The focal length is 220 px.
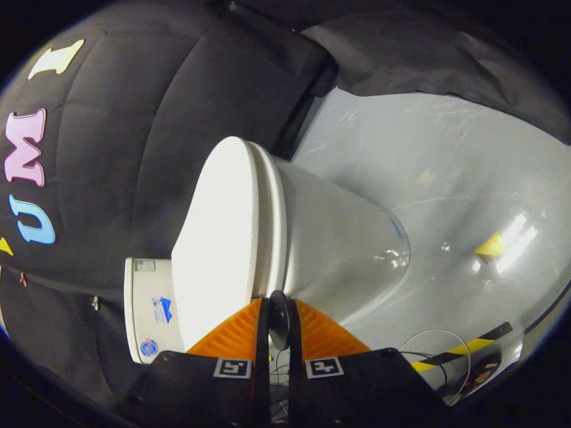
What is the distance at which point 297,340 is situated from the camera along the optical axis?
89 millimetres

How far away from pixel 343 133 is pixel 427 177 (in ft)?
1.093

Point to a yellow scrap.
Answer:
(491, 246)

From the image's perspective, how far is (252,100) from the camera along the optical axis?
59.0 cm

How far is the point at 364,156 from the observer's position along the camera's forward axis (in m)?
0.579

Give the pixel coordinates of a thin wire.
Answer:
[433,332]

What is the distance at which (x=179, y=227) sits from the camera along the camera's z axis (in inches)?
33.53

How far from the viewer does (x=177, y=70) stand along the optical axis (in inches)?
16.35

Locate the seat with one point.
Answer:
(273, 223)

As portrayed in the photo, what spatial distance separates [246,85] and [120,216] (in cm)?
72.9

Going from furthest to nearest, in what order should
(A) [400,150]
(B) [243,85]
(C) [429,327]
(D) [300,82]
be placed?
(D) [300,82] → (B) [243,85] → (A) [400,150] → (C) [429,327]

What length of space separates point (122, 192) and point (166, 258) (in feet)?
1.592

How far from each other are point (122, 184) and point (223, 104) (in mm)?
469

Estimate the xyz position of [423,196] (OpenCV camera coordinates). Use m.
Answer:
(0.323, -0.049, 0.431)

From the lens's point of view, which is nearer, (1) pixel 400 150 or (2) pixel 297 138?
(1) pixel 400 150

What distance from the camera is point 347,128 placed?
628 millimetres

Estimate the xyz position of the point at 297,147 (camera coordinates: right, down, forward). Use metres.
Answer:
(0.050, -0.308, 0.833)

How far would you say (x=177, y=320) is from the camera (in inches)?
15.75

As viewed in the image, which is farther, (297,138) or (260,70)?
(297,138)

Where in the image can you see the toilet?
[341,242]

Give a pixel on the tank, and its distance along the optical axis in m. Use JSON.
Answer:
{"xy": [150, 311], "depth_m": 0.390}

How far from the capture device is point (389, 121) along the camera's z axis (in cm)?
50.5
